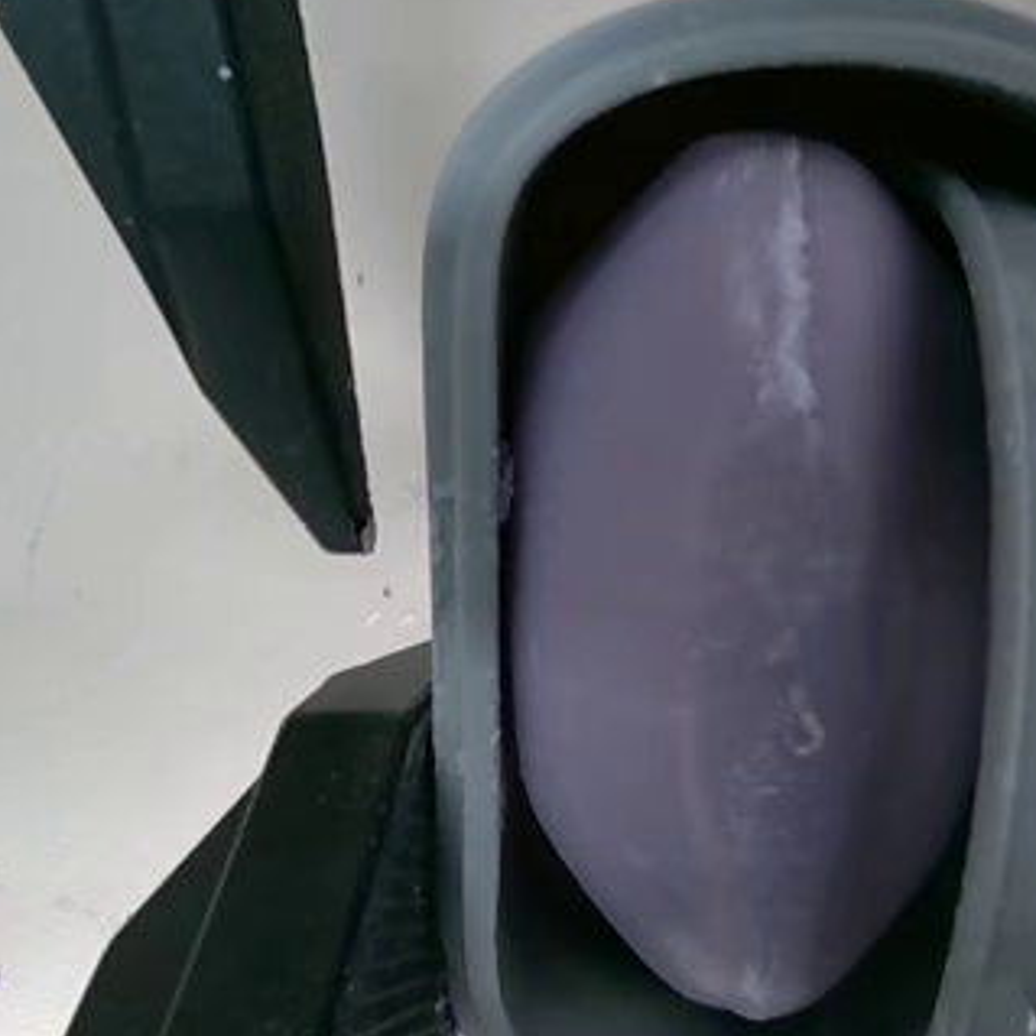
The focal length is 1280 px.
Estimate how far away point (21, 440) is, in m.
0.140
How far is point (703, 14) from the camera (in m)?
0.061
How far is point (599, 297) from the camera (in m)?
0.064
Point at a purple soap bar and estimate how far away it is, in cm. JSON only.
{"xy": [751, 420], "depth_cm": 5.8}
